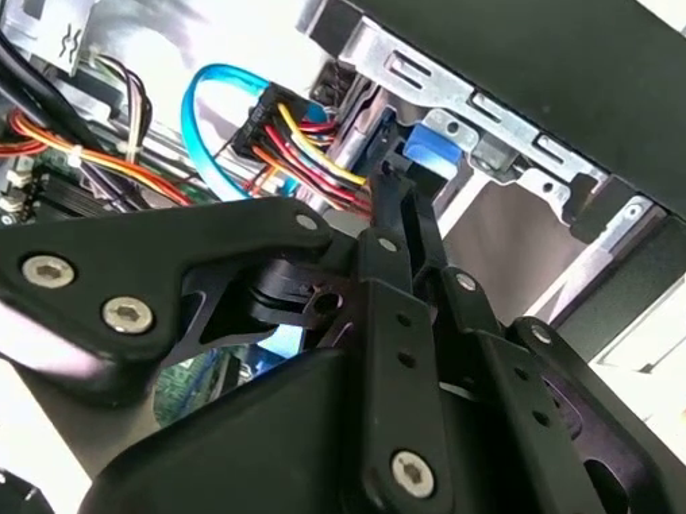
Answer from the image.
(1) Tell me the distance from the viewpoint to the spot at (503, 476). In cm, please. A rough figure will do.
Solution: Approximately 8 cm
(2) What's the camera depth reading for the disk at (426, 151), in cm? A rough figure will do.
Solution: Approximately 15 cm
(3) depth from camera for the spot at (64, 513)
In cm, please. A rough figure will do.
Solution: Approximately 7 cm
(4) Depth of the spot at (642, 270) from the viewer, in cm? A rough figure will do.
Solution: Approximately 16 cm
(5) depth of the spot at (50, 484)
In cm, please. A rough figure will do.
Solution: Approximately 7 cm
